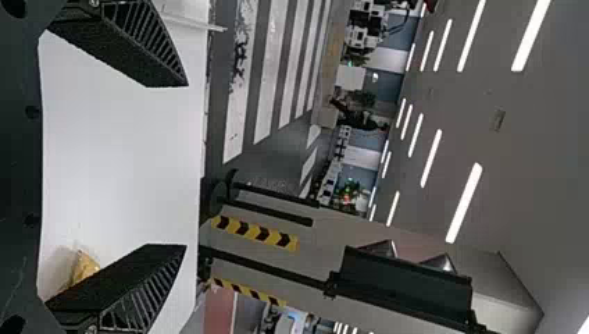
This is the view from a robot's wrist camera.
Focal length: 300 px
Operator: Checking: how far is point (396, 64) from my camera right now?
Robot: 14.04 m
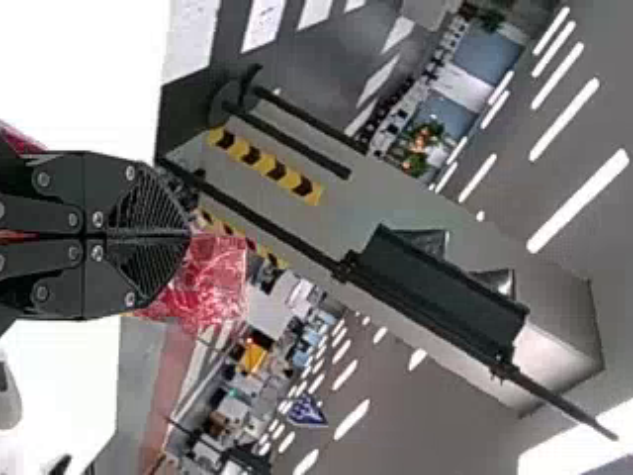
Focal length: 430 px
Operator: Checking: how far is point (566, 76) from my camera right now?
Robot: 6.87 m
